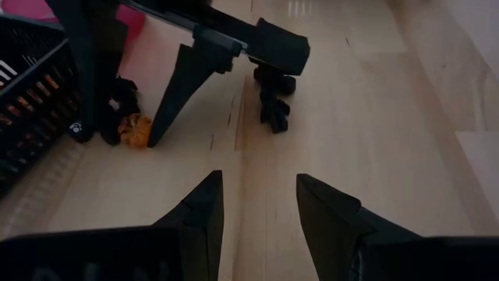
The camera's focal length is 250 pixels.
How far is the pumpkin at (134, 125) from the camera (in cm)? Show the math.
Real size ≈ 2.5 cm
Edge pixels: (130, 146), (137, 113)
Size in pixels = √((137 - 130)² + (146 - 113)²) = 34 px
Depth = focal length · real size / size in pixels = 250 · 2.5 / 34 = 18.4 cm
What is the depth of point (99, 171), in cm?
16.8
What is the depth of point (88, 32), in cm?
13.7
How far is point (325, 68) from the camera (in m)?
0.20
